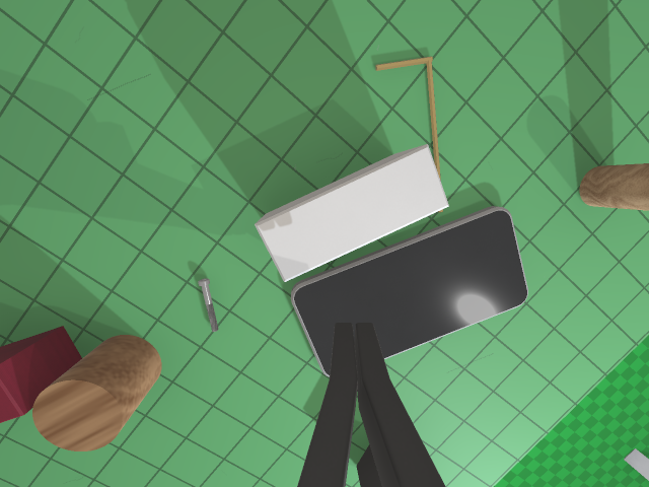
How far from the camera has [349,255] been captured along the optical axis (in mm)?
177

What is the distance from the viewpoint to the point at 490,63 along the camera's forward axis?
0.162 meters

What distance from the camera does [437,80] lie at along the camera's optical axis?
161 millimetres

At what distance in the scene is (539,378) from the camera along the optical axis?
209mm

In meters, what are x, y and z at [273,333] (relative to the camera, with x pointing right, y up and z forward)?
(-0.033, -0.057, 0.184)

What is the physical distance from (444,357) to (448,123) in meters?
0.151

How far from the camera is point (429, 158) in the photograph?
12.3 centimetres

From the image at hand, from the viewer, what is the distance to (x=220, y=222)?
0.167 m

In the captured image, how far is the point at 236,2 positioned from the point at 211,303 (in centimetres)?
16.1

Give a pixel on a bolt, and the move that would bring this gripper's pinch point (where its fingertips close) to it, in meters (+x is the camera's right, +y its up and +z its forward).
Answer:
[209,303], offset (-0.079, 0.001, 0.060)

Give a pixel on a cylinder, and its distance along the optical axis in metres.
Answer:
(97, 394), 0.138 metres

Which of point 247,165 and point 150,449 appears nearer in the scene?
point 247,165

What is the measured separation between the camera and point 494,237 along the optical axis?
0.572 feet

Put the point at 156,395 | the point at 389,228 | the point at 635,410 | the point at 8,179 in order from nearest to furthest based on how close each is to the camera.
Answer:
1. the point at 389,228
2. the point at 8,179
3. the point at 156,395
4. the point at 635,410

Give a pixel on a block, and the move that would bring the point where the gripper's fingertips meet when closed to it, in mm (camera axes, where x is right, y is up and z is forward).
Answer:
(352, 212), offset (1, 50, 14)

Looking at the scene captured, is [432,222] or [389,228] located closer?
[389,228]

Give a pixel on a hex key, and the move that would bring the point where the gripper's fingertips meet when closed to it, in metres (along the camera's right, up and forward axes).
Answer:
(431,97), offset (0.048, 0.117, 0.050)

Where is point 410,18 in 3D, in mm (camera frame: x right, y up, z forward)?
(46, 119, 153)

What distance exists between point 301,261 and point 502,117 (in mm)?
146

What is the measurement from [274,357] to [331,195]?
120 mm

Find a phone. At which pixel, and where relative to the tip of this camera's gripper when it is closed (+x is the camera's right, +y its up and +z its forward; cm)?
(418, 286), offset (4.6, 1.0, 6.6)

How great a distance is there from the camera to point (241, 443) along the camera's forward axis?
19.8cm
